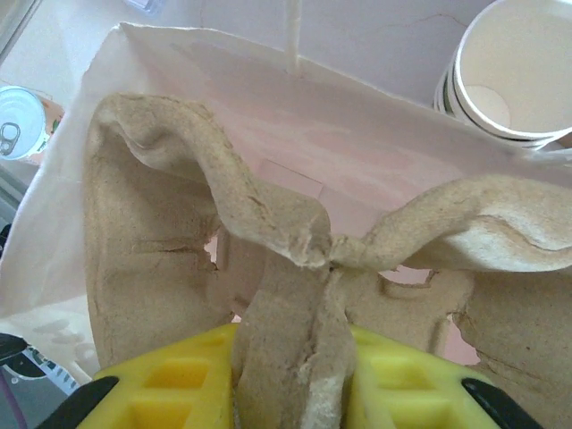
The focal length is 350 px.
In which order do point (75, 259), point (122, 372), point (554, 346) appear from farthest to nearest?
point (75, 259) > point (554, 346) > point (122, 372)

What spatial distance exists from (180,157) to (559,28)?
0.25 meters

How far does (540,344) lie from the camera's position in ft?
0.36

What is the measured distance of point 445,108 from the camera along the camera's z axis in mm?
245

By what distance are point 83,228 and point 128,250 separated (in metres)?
0.03

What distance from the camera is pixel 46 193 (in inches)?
4.89

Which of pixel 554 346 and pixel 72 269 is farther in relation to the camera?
pixel 72 269

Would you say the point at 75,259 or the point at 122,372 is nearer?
the point at 122,372

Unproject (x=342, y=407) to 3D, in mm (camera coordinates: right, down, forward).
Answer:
(11, 38, 68)

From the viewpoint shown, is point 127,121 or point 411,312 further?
point 411,312

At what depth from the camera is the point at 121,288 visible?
121mm

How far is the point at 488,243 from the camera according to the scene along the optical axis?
7.9 cm

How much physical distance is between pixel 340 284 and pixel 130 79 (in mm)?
100

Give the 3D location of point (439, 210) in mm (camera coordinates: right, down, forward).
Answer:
(32, -1, 72)

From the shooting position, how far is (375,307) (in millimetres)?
124

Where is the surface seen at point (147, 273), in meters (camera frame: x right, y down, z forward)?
(-0.049, 0.021, 0.125)

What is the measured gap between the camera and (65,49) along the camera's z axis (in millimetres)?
411

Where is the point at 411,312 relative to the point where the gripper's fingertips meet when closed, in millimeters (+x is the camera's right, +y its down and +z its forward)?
(44, 1, 31)

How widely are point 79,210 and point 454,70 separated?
0.22 metres

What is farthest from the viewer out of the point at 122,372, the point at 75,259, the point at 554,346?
the point at 75,259

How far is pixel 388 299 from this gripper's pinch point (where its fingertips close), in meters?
0.05

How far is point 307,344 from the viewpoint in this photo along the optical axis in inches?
2.66

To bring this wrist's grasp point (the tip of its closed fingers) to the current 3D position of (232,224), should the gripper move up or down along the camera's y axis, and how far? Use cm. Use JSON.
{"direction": "up", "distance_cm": 3.1}

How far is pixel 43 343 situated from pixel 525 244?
0.567 ft

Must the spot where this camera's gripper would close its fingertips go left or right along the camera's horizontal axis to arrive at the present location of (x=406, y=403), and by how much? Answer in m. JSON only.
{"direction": "right", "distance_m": 0.019}

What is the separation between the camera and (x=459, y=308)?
125mm

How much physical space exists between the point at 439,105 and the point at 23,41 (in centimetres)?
47.6
